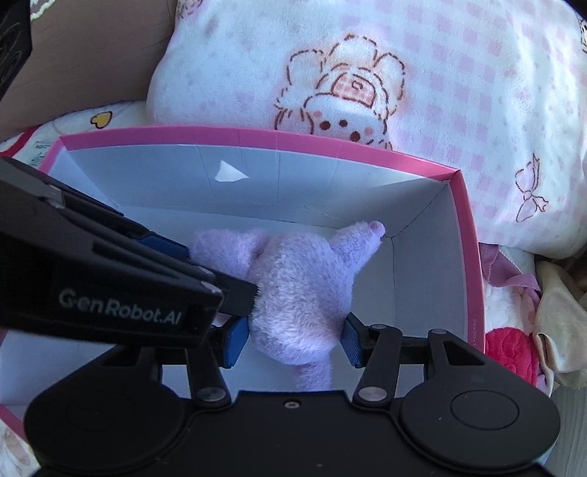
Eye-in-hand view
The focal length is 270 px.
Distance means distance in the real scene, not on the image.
Find the distance between the point at 424,39 and the point at 386,306. Roughly is fine.
23cm
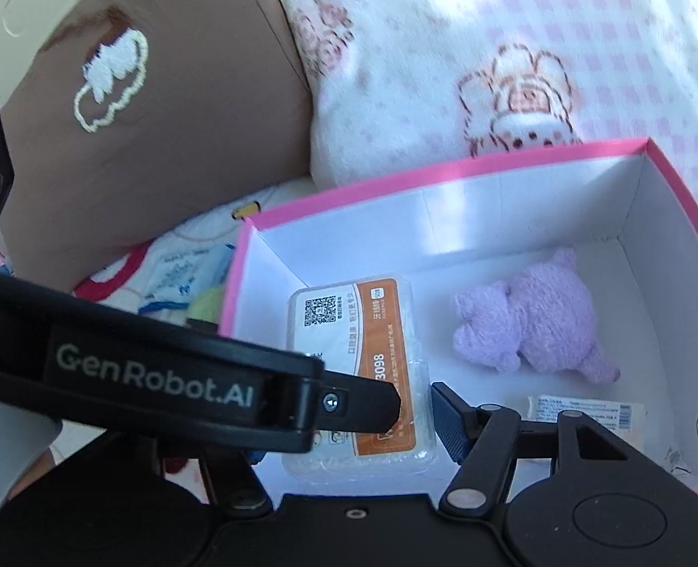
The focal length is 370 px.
Find the distance between the point at 147,45 and the point at 462,482. Roughly is fine.
40cm
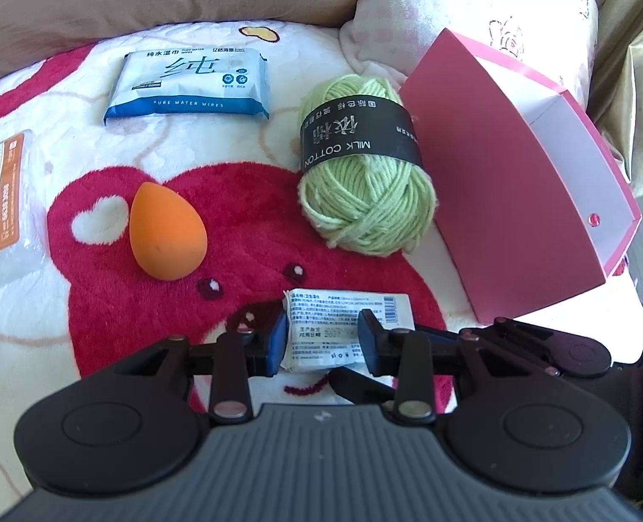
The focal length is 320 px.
Find the distance between the point at 330,292 and the point at 479,19. Roughly is fine.
35cm
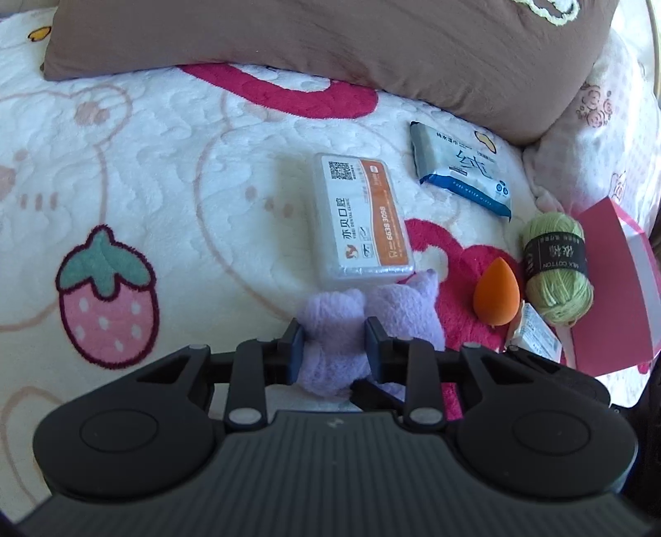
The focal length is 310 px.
Find the distance between the point at 455,80 and the point at 550,131. Roughly is fine.
21cm
